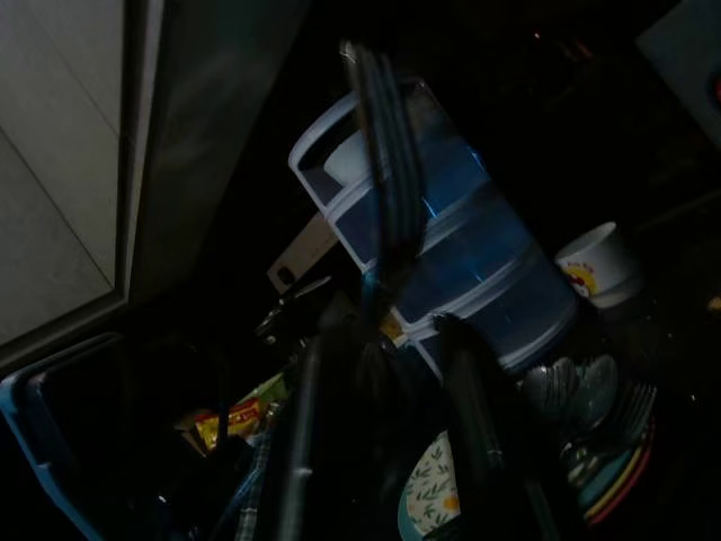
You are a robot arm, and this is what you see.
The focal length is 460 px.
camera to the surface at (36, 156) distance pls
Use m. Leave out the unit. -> 0.861
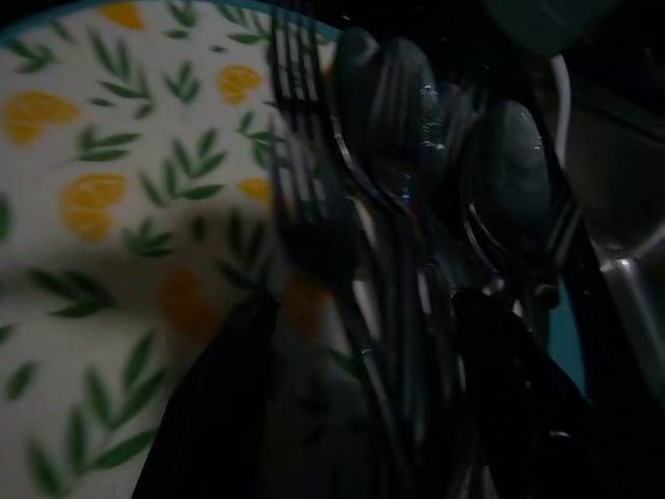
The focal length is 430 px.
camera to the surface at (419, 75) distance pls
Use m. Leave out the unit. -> 0.149
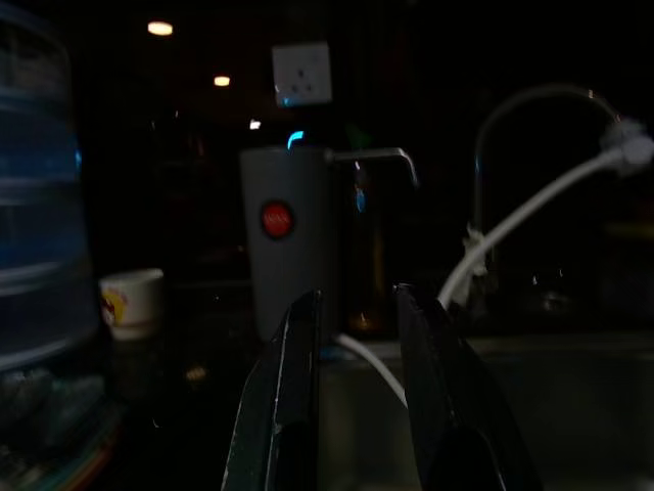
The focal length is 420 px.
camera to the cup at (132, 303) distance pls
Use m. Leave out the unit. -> 0.552
